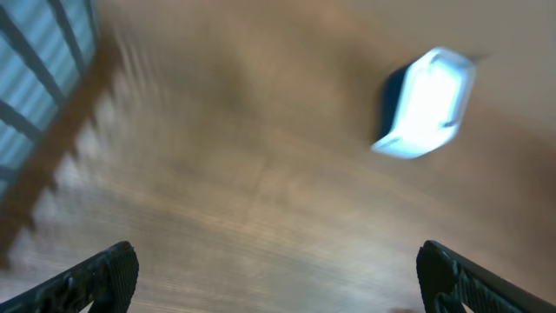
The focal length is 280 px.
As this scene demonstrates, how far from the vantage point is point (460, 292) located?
73mm

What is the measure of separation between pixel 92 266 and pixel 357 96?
397 mm

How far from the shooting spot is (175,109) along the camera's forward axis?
0.317 meters

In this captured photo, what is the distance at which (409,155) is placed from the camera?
1.413 feet

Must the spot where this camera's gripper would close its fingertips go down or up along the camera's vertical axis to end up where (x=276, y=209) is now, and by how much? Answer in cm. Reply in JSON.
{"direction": "down", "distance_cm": 2.8}

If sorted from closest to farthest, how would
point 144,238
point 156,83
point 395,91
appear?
point 144,238 → point 156,83 → point 395,91

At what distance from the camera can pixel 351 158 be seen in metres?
0.392

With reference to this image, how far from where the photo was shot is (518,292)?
6.1 centimetres

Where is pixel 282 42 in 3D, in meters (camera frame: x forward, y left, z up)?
(0.383, -0.006, 0.157)

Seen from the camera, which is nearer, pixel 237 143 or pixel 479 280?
pixel 479 280

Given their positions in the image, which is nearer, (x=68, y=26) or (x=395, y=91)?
(x=68, y=26)

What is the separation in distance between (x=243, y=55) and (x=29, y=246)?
29.6 cm

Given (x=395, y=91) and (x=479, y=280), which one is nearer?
(x=479, y=280)

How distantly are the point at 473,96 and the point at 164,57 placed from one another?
525mm

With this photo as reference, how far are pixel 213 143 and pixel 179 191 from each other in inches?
2.60

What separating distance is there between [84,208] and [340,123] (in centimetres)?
31.6

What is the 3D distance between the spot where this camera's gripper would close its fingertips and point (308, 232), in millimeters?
264

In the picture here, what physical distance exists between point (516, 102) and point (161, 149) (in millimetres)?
637

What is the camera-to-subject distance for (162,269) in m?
0.285

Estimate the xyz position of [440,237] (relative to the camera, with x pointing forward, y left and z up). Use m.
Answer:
(0.427, -0.246, -0.123)

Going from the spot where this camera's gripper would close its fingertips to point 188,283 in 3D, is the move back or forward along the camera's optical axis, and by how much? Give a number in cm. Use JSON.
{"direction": "forward", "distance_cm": 19.6}

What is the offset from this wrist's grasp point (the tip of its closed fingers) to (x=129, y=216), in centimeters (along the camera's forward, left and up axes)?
(18.7, 14.9, -2.6)

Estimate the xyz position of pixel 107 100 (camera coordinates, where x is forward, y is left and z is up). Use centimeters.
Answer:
(29.3, 17.9, 6.0)

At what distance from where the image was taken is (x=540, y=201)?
53.5 centimetres

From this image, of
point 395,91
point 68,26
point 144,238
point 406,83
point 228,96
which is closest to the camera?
point 68,26

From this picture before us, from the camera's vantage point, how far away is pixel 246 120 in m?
0.345

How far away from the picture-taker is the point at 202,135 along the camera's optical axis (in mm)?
323
